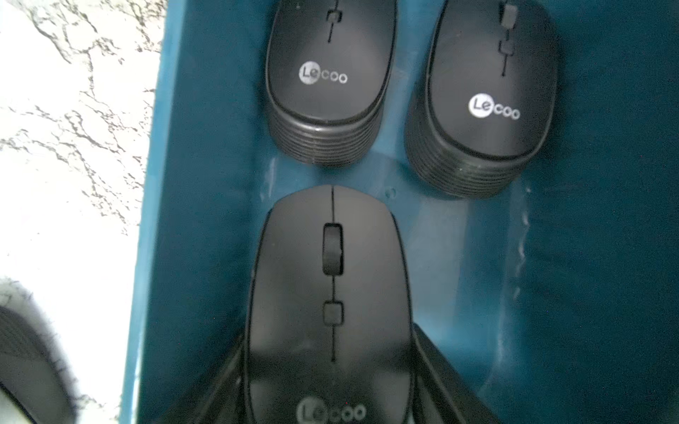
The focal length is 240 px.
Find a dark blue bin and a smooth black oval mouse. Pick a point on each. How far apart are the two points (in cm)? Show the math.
Dark blue bin: at (545, 268), depth ≈ 11.3 cm
Smooth black oval mouse: at (477, 127), depth ≈ 10.0 cm
Offset across the image ≈ 7.1 cm
Depth offset = 11.3 - 10.0 = 1.3 cm
Distance = √(offset across the image² + depth offset²) = √(7.1² + 1.3²) = 7.2 cm
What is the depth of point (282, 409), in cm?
6.8
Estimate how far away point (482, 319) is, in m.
0.125
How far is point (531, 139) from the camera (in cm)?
9.9
